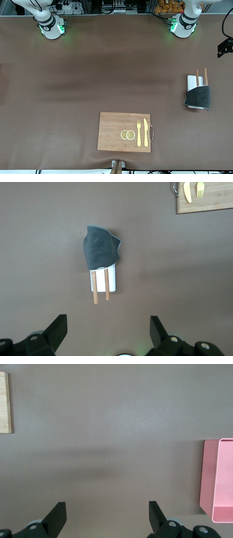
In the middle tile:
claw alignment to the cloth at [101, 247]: 0.044 m left, 0.111 m up.
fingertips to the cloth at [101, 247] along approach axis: 0.316 m.
